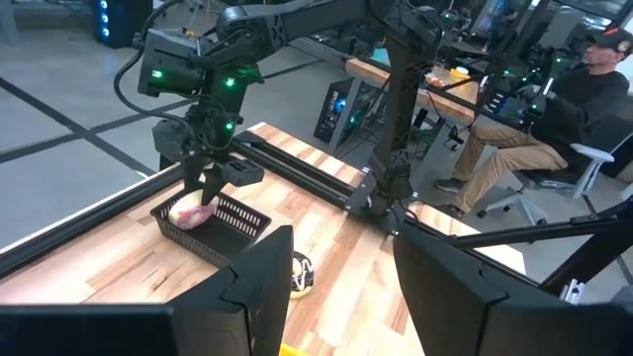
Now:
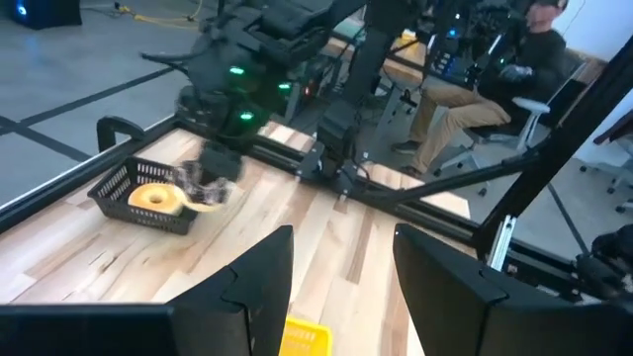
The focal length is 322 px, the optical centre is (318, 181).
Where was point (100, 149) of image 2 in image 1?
[160, 165]
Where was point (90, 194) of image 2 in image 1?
[153, 212]
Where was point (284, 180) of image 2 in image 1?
[331, 213]
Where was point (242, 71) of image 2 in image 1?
moved
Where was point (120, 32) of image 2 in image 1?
hidden
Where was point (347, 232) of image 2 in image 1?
[393, 275]
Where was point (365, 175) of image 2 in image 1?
[413, 215]
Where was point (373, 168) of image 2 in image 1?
[422, 209]
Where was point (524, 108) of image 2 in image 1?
[585, 155]
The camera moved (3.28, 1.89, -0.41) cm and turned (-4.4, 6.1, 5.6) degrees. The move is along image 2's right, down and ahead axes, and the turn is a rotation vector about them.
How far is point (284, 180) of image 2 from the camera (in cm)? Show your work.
Same point in image 1: (331, 213)
Lens distortion: small
Without the rotation = (331, 213) rotated by (4.4, -6.1, -5.6) degrees = (299, 188)
Disparity in x = 299 - 284 = 15 px
Pixels from centre = 299 - 318 = -19 px
Depth = (focal length * move right - pixels from centre * move ahead) / disparity = (322 * 3.28 - (-19) * (-0.41)) / 15 = (1056.16 - 7.79) / 15 = 1048.37 / 15 = 69.9 cm
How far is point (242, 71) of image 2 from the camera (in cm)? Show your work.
Same point in image 1: it moved, so can't triangulate
Estimated depth: about 34.0 cm
